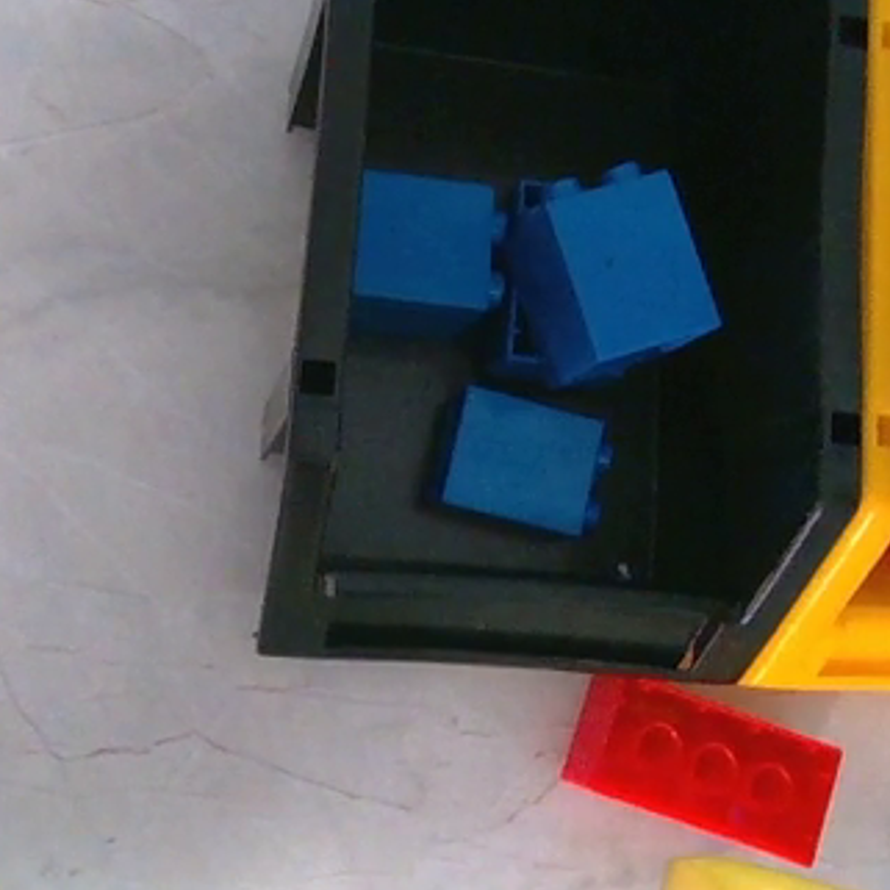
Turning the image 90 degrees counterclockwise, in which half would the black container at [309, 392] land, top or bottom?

bottom

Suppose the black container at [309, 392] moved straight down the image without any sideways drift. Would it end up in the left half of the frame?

yes

